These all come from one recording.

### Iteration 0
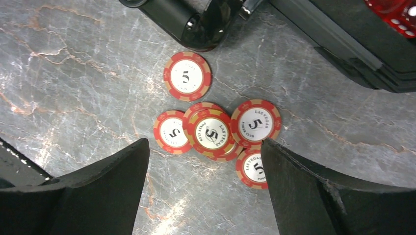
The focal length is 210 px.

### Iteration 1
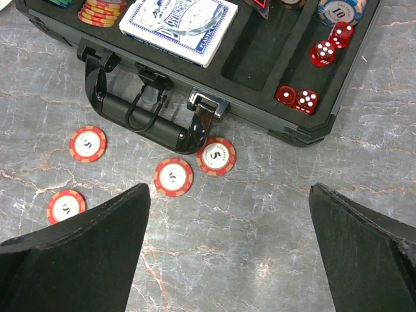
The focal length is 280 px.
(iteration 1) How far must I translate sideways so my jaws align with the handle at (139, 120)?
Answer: Left by 88 millimetres
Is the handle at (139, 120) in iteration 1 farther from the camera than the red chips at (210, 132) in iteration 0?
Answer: Yes
